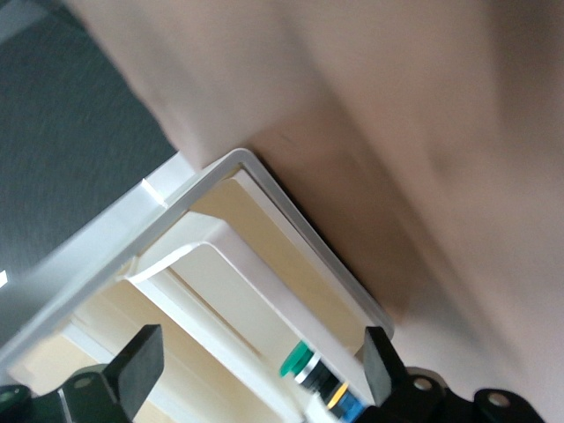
Question: How far does the camera sit from the green cap (millimeters)? Answer in a sentence.
Answer: The camera is 365 mm from the green cap.

Question: How far apart sideways are the gripper tips and the green cap, and in what direction (millimeters)? Answer in a sentence.
Answer: It's 31 mm to the right.

Question: What vertical offset, in the gripper frame, lies between the green cap and the gripper's approach axis (millimeters)? Tell me briefly.
Answer: Should be 107 mm down.

